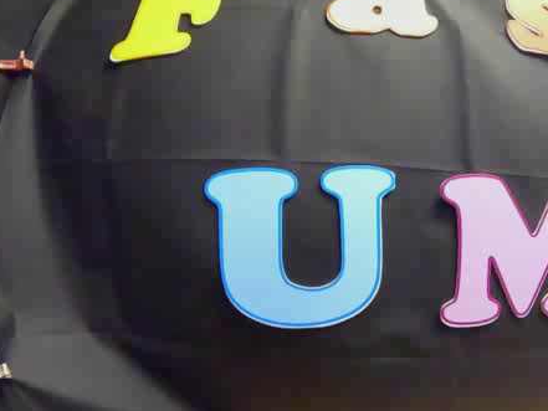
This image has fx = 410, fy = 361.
Query: distance camera pixel (331, 308)
Use centimeters.
Result: Around 66.2 centimeters.
Query: distance camera pixel (80, 309)
Use centimeters.
Result: Around 73.0 centimeters.
Query: distance camera pixel (295, 322)
Use centimeters.
Result: Around 66.8 centimeters.
Query: distance camera pixel (401, 384)
Use centimeters.
Result: Around 65.6 centimeters.
Query: distance camera pixel (297, 230)
Use centimeters.
Result: Around 68.3 centimeters.
Query: distance camera pixel (157, 34)
Use centimeters.
Result: Around 79.9 centimeters.
Query: How far away does pixel (91, 368) sit from the point where this was shot (centimeters)?
Result: It's about 70.9 centimeters away.
Query: Quick check: how far is pixel (297, 230) from pixel (80, 309) (centimeters)?
Result: approx 48.7 centimeters
